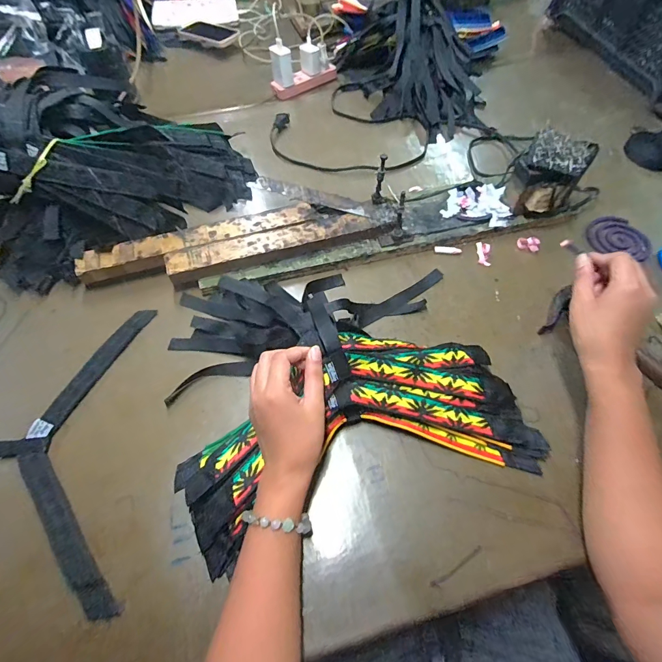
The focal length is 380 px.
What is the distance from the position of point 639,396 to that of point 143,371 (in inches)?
20.66

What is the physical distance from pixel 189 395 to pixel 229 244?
20.7 centimetres

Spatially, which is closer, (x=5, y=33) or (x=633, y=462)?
(x=633, y=462)

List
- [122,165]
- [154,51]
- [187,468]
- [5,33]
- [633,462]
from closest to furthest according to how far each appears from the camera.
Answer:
1. [633,462]
2. [187,468]
3. [122,165]
4. [5,33]
5. [154,51]

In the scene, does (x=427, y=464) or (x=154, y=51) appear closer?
(x=427, y=464)

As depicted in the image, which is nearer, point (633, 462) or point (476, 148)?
point (633, 462)

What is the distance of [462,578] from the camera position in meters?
0.35

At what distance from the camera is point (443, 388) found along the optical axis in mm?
409

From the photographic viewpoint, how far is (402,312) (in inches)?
19.85

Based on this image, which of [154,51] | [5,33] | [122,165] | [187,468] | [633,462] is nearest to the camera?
[633,462]

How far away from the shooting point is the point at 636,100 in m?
0.74

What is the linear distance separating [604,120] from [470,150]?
0.931ft

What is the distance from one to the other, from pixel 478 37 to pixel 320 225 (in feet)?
2.14

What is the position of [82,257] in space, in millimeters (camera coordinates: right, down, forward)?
(-334, -98, 506)

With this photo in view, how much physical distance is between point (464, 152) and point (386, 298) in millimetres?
361

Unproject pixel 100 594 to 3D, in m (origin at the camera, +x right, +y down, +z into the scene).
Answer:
(-0.216, 0.247, 0.353)

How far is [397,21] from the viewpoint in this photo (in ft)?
2.45

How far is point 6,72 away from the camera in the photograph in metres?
0.56

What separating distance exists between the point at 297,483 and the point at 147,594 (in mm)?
183

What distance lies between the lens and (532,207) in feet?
1.78

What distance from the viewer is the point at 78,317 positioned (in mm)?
486

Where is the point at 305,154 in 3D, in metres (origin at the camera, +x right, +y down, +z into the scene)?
(-0.046, -0.327, 0.697)

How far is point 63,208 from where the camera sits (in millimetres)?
510
